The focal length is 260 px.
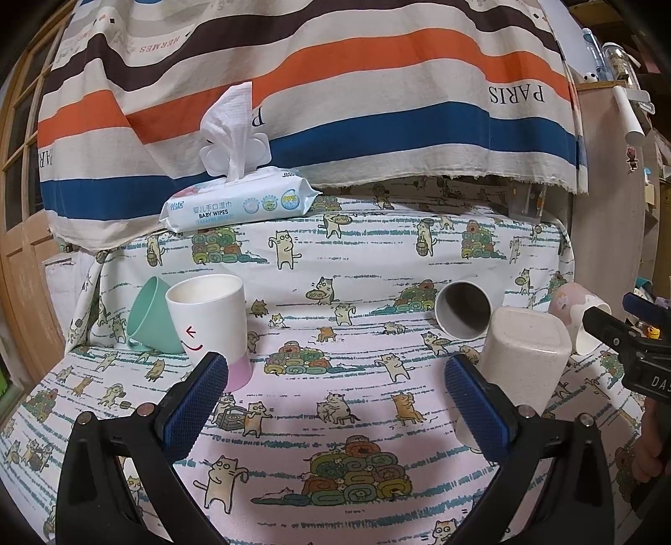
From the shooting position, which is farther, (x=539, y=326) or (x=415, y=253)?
(x=415, y=253)

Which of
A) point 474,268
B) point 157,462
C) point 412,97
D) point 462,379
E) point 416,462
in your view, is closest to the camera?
point 157,462

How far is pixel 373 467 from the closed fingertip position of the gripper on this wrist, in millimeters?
110

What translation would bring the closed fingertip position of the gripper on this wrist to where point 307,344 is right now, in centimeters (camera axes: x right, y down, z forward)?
(-3.2, 4.7, 18.3)

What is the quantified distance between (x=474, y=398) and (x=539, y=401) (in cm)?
10.5

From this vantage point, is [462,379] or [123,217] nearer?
[462,379]

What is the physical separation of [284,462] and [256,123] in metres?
0.426

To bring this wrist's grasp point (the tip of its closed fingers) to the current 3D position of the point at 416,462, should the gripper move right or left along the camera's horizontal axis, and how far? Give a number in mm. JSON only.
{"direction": "right", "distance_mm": 62}

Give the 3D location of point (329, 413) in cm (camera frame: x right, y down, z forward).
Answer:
(-0.4, 12.0, 20.9)

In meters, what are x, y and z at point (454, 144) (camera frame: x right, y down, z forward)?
(0.165, -0.185, 0.289)

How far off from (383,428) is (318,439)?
5.5 cm

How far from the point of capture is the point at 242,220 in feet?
1.024

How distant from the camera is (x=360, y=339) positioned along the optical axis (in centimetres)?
32.3

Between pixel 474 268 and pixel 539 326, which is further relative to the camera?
pixel 474 268

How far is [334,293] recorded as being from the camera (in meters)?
0.351

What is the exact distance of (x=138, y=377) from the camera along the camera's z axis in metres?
0.230

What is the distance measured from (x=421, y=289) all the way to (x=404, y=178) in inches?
9.58

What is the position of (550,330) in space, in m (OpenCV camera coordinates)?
(0.150, 0.035, 0.129)

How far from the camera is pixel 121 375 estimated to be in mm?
226

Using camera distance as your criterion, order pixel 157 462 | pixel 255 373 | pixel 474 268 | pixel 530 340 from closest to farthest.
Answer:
1. pixel 157 462
2. pixel 530 340
3. pixel 255 373
4. pixel 474 268

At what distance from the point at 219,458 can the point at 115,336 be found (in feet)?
1.013

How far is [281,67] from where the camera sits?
0.295 m

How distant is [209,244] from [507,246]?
47.0 centimetres

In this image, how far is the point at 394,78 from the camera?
0.958 ft

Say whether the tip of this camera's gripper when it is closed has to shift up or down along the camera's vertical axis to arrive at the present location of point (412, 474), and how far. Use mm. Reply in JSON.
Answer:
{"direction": "down", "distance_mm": 107}

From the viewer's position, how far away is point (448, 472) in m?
0.136

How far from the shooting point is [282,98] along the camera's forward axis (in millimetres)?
315
